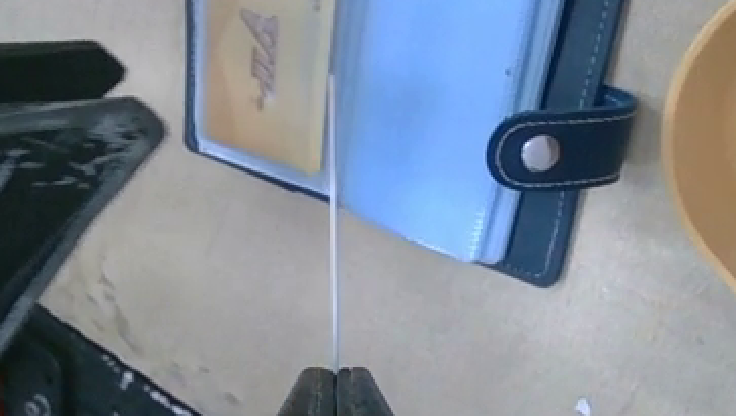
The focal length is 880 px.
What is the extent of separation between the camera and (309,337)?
1.107ft

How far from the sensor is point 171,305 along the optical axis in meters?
0.383

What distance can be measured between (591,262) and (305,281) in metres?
0.115

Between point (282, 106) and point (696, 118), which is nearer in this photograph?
point (696, 118)

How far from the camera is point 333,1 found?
0.922 ft

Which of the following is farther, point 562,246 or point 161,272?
point 161,272

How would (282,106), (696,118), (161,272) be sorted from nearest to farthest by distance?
(696,118) → (282,106) → (161,272)

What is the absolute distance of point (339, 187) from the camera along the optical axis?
29.5 centimetres

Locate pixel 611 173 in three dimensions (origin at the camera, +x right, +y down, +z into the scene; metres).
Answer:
(0.063, -0.009, 0.233)

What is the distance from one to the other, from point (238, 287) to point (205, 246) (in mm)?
22

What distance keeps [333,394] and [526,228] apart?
148 mm

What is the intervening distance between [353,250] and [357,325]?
2.9 cm

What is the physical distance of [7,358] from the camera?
466 mm

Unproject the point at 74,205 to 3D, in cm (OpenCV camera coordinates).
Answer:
(-6.9, 0.0, 20.7)

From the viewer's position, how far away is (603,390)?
0.266m

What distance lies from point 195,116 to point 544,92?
14.1 centimetres

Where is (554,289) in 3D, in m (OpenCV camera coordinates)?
(0.056, 0.025, 0.268)

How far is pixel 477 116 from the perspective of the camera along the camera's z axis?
0.840 ft

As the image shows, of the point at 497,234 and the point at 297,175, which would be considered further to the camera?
the point at 297,175

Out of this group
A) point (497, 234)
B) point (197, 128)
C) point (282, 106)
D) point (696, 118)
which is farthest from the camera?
point (197, 128)

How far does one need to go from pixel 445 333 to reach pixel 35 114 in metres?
0.156

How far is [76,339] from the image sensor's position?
43.5 cm

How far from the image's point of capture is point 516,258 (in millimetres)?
270
